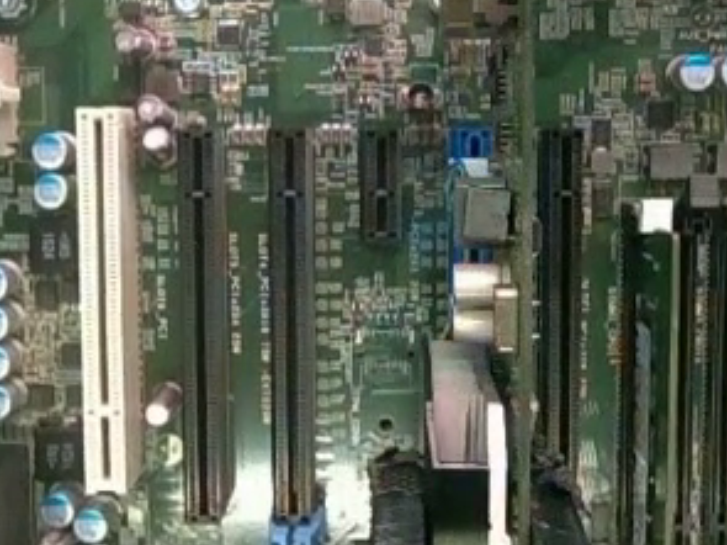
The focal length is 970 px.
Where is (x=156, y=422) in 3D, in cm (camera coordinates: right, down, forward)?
(-4.6, 3.3, 22.2)

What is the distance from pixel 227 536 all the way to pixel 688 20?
16.1cm

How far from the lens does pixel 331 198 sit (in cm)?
22.4

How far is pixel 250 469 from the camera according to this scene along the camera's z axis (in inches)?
9.21

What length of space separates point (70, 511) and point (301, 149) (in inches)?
3.88

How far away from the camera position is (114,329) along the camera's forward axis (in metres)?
0.22

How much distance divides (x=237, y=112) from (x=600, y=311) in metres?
0.10

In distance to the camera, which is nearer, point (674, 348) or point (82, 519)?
point (674, 348)

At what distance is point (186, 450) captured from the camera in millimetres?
232

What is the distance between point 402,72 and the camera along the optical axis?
0.22m

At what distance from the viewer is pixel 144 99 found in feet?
0.69

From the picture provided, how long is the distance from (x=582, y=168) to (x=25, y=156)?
0.13 meters

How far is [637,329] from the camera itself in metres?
0.22

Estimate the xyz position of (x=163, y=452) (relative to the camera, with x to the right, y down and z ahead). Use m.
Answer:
(-0.046, 0.041, 0.234)

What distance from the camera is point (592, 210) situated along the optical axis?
8.71 inches

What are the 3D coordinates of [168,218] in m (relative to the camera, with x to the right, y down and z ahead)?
(-0.045, -0.013, 0.226)

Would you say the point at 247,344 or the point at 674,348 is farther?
the point at 247,344

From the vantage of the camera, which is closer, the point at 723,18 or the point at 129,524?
the point at 723,18

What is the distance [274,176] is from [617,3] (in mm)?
88

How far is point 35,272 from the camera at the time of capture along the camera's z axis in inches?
8.91

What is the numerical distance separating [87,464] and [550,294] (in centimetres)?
11.1
